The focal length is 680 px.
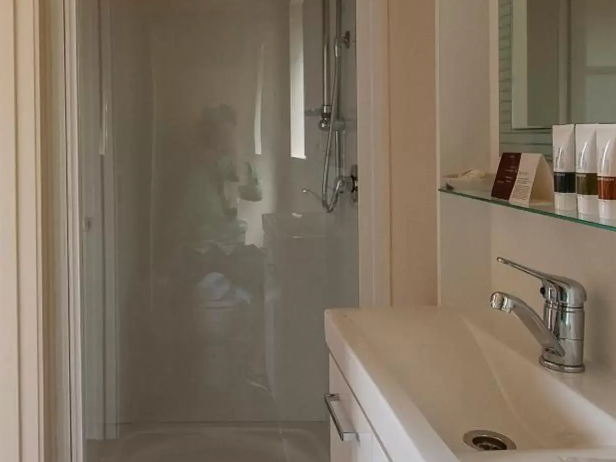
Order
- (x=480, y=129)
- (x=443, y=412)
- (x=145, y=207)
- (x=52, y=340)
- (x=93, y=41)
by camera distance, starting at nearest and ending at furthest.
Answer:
1. (x=443, y=412)
2. (x=480, y=129)
3. (x=52, y=340)
4. (x=93, y=41)
5. (x=145, y=207)

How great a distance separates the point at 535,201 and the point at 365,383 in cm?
40

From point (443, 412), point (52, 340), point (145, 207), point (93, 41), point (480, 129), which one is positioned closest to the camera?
point (443, 412)

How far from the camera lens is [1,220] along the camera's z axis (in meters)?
1.52

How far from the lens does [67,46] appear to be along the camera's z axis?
172cm

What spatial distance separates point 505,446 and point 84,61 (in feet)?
4.91

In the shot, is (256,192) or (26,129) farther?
(256,192)

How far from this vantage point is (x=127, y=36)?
241cm

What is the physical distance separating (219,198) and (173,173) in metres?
0.21

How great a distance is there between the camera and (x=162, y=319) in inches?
107

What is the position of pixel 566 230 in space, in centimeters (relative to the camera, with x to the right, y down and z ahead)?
(42, -1, 120)

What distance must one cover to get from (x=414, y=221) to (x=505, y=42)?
51 centimetres

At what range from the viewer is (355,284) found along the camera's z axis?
236 centimetres

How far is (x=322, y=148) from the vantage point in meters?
2.53

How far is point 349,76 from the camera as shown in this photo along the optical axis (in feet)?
6.95

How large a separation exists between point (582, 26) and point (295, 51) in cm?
154

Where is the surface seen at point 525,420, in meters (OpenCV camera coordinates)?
(0.33, 0.29, 1.16)

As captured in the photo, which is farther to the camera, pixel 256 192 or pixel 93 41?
pixel 256 192

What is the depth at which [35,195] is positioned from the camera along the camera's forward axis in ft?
5.09

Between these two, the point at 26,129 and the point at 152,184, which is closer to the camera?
the point at 26,129

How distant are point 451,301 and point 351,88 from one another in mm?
856

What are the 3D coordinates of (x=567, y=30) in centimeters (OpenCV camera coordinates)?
(43, -34, 117)

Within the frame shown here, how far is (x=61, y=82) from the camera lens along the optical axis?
5.66ft
